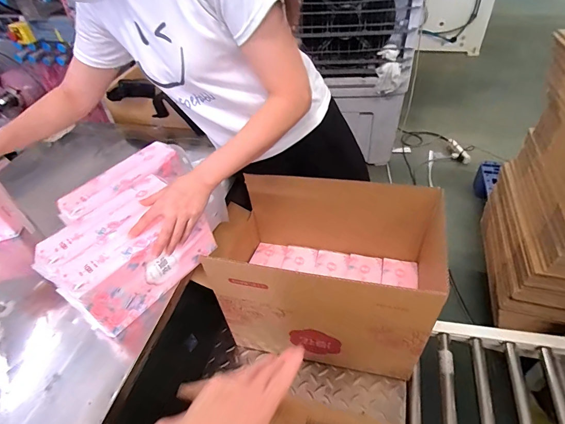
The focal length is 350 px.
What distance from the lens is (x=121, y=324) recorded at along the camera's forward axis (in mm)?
610

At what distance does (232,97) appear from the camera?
0.66m

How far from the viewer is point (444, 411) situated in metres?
0.78

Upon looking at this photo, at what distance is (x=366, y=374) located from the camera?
0.84 meters

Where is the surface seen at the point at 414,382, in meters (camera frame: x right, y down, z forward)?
(0.311, 0.402, 0.818)

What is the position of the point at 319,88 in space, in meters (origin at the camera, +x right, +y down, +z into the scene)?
(0.075, -0.253, 0.709)

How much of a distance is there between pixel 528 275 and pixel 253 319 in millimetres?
818

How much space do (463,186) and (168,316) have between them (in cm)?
196.7

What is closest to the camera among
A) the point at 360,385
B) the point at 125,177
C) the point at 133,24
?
the point at 133,24

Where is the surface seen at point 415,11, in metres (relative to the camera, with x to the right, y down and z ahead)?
(0.607, -0.911, 1.576)

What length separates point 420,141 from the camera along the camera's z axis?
2.26 metres

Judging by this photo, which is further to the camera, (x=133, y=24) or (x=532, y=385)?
(x=532, y=385)

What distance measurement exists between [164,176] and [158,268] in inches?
9.13

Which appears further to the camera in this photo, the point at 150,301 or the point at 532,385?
the point at 532,385

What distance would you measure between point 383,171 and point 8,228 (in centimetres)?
184.9

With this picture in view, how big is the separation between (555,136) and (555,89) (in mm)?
135

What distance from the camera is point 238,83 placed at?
0.64m

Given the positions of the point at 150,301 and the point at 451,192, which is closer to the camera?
the point at 150,301

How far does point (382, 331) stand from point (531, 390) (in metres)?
0.79

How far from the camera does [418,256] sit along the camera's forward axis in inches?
34.25

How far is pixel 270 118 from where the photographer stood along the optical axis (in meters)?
0.60

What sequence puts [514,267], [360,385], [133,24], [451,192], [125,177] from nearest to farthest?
[133,24] < [125,177] < [360,385] < [514,267] < [451,192]

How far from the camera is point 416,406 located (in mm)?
796
